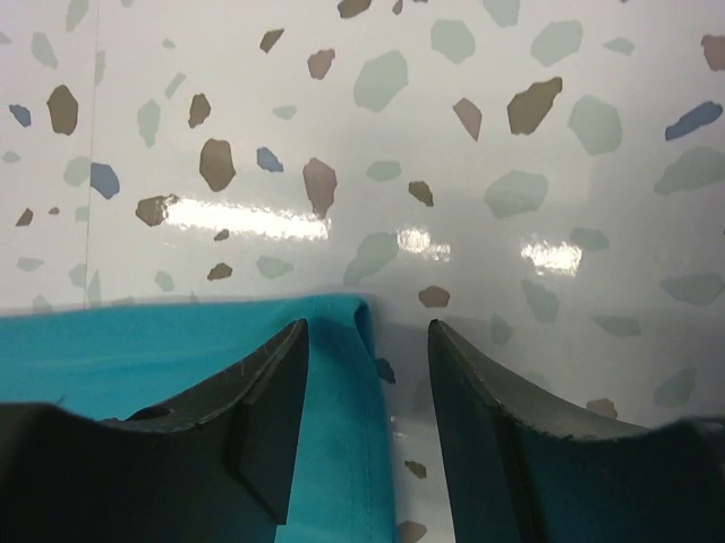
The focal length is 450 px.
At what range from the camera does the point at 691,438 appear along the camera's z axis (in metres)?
0.033

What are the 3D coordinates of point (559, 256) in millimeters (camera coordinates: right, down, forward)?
(60, -7, 142)

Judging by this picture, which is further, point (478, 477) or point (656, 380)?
point (656, 380)

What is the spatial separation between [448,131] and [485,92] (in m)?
0.017

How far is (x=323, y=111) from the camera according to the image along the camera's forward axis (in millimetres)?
153

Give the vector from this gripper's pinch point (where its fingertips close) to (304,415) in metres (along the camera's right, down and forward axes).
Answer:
(-0.024, 0.033, 0.016)

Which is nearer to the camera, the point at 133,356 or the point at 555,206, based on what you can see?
the point at 555,206

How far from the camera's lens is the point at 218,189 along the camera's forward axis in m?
0.164

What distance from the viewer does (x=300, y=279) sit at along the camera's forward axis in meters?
0.161

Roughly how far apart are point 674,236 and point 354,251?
10.1 cm

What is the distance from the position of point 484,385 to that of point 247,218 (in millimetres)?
109

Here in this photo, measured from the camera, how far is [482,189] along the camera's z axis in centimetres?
14.5

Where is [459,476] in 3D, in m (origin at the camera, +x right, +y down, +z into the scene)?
(0.020, 0.045, 0.101)

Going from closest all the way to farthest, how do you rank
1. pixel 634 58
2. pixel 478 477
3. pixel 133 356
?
1. pixel 478 477
2. pixel 634 58
3. pixel 133 356

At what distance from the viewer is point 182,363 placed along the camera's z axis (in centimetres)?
17.2

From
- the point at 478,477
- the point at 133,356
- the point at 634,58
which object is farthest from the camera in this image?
the point at 133,356

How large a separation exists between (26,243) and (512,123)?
19.7 cm

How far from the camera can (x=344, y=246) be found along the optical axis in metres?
0.156

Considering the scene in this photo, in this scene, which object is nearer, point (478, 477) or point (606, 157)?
point (478, 477)

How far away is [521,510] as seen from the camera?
0.064m

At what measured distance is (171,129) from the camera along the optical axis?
0.166m

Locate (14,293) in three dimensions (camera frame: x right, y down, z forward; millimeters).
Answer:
(-153, 6, 188)

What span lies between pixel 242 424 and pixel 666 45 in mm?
154

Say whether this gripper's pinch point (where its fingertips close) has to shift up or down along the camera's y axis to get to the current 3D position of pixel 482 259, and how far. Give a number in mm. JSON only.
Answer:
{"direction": "up", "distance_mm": 24}

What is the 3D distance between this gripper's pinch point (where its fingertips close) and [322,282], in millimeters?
25

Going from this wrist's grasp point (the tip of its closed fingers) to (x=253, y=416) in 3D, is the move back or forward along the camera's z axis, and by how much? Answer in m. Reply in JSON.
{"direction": "back", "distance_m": 0.068}

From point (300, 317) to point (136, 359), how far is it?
0.072m
